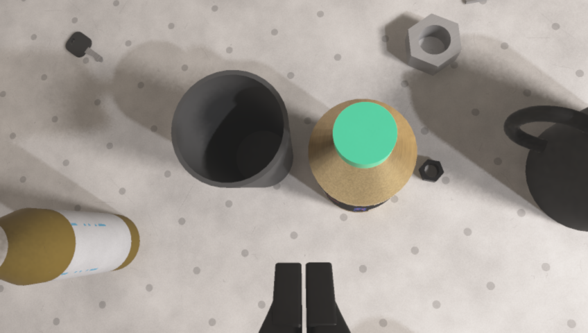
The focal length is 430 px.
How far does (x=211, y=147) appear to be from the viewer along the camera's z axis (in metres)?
0.311

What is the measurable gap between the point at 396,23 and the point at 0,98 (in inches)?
14.43

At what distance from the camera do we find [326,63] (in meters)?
0.366

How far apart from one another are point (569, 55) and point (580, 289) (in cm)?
18.1

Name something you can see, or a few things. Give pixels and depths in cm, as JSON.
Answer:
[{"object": "nut", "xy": [437, 167], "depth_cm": 33.6}, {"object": "bottle", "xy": [362, 150], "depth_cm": 20.1}, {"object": "key", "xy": [81, 46], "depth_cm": 39.4}, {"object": "cup", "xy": [233, 132], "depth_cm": 33.8}]

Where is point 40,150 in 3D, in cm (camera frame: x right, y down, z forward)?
(-22.8, -1.5, 38.7)

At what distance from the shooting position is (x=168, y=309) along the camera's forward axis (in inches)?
13.85

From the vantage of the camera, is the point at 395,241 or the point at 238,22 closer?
the point at 395,241

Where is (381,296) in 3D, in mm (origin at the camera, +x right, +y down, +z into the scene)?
(68, 101, 333)

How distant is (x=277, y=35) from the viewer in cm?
37.6

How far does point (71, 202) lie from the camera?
37.6 cm

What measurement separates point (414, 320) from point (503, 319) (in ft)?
0.213

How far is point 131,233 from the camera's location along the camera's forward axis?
0.352 metres

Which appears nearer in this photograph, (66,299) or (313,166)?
(313,166)

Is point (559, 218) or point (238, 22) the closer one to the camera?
point (559, 218)

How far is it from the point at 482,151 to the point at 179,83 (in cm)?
26.1

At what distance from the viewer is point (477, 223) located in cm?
33.2

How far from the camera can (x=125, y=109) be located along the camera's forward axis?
0.383m
